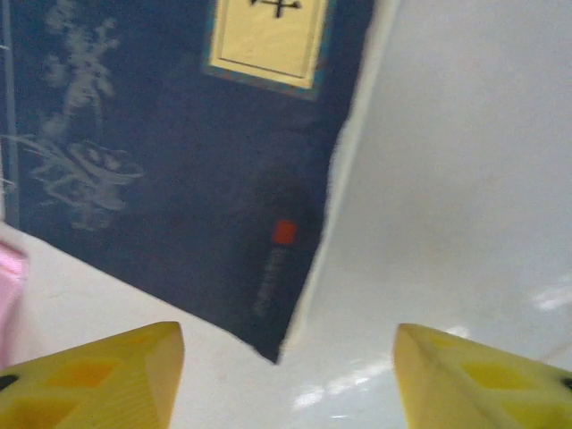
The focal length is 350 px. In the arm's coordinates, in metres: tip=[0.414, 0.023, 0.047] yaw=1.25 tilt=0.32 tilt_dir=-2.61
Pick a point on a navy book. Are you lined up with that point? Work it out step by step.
Navy book: pixel (179, 179)
Where the gripper would land: (310, 286)
Gap right in the image ≈ -0.043 m
Gap up in the image ≈ 0.038 m
Image right, in the arm's axes = (cos(yaw), sin(yaw)) = (cos(1.25), sin(1.25)) = (0.315, 0.949)
Image up, in the arm's axes = (-sin(yaw), cos(yaw)) = (-0.949, 0.315)
Move = gap right · image right + gap up · image up = -0.043 · (0.315, 0.949) + 0.038 · (-0.949, 0.315) = (-0.050, -0.029) m
Goal = tip + move = (0.414, 0.023) + (-0.050, -0.029) = (0.364, -0.006) m
Distance to move = √((-0.050)² + (-0.029)²) = 0.058 m
Lined up (within 0.02 m)? 0.058 ≥ 0.02, so no
